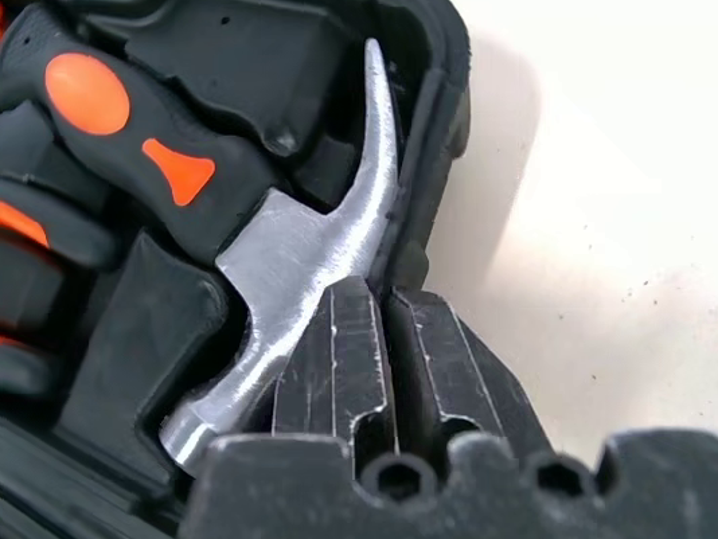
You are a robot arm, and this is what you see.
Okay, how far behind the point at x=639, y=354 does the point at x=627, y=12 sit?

22 millimetres

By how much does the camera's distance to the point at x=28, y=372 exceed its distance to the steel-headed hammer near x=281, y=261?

23 millimetres

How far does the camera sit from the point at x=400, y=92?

121 millimetres

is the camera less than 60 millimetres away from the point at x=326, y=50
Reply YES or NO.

NO

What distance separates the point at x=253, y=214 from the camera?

116 millimetres

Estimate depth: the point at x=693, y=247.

121 millimetres

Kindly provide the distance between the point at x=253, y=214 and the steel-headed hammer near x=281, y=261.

13 millimetres

